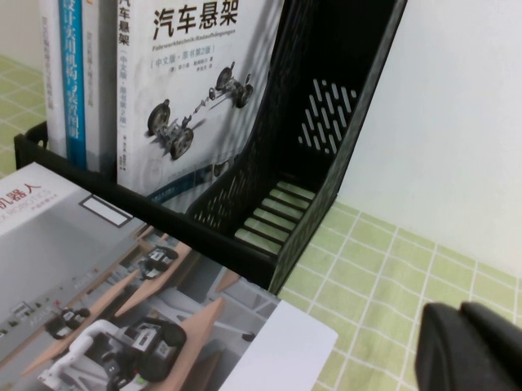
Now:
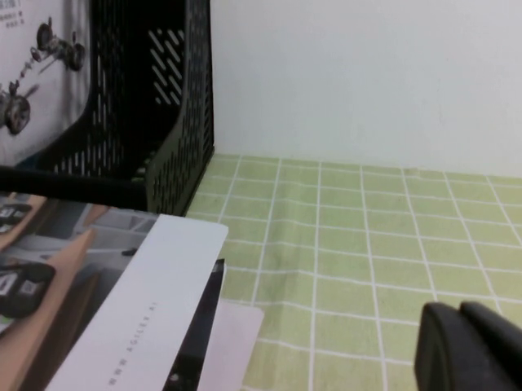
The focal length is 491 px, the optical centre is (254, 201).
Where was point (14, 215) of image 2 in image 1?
[162, 260]
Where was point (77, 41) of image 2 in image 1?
[249, 82]
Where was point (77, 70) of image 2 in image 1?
[241, 107]
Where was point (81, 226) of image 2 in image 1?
[213, 291]
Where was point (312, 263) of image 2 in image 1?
[400, 366]
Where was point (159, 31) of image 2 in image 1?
[324, 82]
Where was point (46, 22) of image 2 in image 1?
[229, 66]
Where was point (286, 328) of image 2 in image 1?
out of view
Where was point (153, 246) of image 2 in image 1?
[270, 337]
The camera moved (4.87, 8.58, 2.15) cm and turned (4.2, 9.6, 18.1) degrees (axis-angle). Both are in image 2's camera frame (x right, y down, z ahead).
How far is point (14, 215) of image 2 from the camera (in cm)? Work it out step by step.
Match in image 1: (162, 260)
Lens distortion: small
Corrected for the turn = (162, 260) rotated by (-4.2, -9.6, -18.1) degrees = (103, 340)
Disparity in y = 340 − 215 = 125 px
Pixels from centre = 340 − 201 = 139 px
Depth = (focal length × move down − pixels from centre × move ahead) ÷ disparity = (491 × 8.58 − 139 × 2.15) ÷ 125 = (4212.78 − 298.85) ÷ 125 = 3913.93 ÷ 125 = 31.3 cm
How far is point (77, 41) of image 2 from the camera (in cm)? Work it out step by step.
Match in image 1: (249, 82)
Lens distortion: small
Corrected for the turn = (249, 82) rotated by (-4.2, -9.6, -18.1) degrees = (136, 137)
Disparity in y = 137 − 41 = 96 px
Pixels from centre = 137 − 201 = -64 px
Depth = (focal length × move down − pixels from centre × move ahead) ÷ disparity = (491 × 8.58 − (-64) × 2.15) ÷ 96 = (4212.78 − (-137.6)) ÷ 96 = 4350.38 ÷ 96 = 45.3 cm
